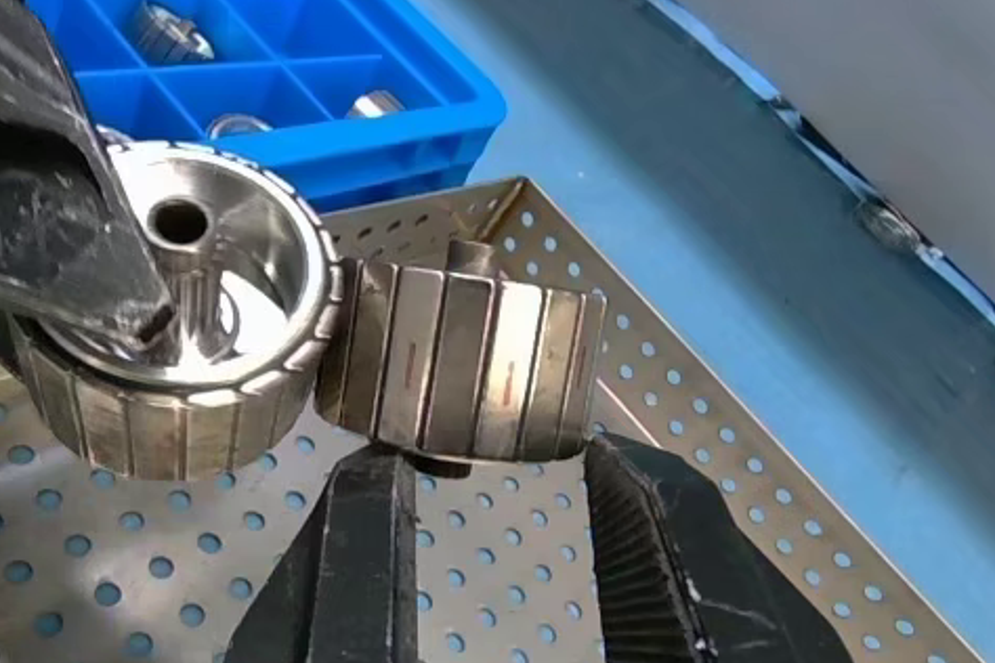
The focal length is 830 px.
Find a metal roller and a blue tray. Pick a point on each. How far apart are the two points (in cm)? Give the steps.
Metal roller: pixel (460, 364), depth ~ 9.7 cm
Blue tray: pixel (311, 34), depth ~ 36.0 cm
Offset across the image ~ 15.8 cm
Depth offset = 36.0 - 9.7 = 26.3 cm
Total distance = sqrt(offset across the image**2 + depth offset**2) = sqrt(15.8**2 + 26.3**2) = 30.7 cm
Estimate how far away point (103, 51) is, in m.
0.280
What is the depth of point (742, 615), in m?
0.065
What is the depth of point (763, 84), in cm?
62.6
